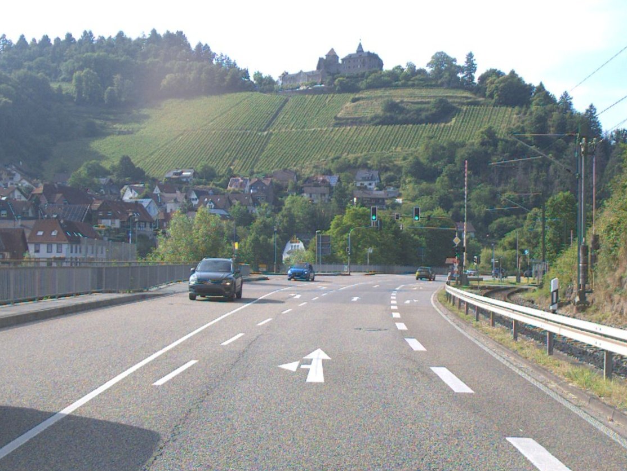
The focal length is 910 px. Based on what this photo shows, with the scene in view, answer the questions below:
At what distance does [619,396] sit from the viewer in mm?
10485

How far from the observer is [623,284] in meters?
34.4

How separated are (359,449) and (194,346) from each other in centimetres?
987

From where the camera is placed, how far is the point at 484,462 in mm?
7324

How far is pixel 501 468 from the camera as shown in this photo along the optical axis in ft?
23.5

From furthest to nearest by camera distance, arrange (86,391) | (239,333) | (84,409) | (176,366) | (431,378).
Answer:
(239,333) > (176,366) > (431,378) > (86,391) > (84,409)

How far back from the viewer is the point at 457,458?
7477mm

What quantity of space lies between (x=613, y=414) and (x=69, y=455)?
5771 mm

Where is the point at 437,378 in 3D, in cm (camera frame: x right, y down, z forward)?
(178, 195, 1296)

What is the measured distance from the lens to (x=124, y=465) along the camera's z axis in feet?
23.0

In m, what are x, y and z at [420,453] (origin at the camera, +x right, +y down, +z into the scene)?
(0.90, 1.75, 7.58)

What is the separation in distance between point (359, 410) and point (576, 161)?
3218 centimetres

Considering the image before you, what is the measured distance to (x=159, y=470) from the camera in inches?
268

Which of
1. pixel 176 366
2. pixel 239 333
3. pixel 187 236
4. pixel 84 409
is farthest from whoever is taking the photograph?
pixel 187 236

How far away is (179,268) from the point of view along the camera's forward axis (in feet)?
174

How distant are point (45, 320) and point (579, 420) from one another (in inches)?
656

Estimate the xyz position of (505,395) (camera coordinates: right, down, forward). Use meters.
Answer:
(2.38, 1.90, 11.22)

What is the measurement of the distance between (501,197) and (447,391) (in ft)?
198

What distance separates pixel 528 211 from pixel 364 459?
64517 millimetres

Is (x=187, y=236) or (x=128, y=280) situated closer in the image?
(x=128, y=280)

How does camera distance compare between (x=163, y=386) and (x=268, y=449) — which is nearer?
(x=268, y=449)

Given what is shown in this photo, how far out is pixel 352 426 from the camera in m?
8.75

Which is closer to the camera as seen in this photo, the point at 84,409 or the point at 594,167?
the point at 84,409
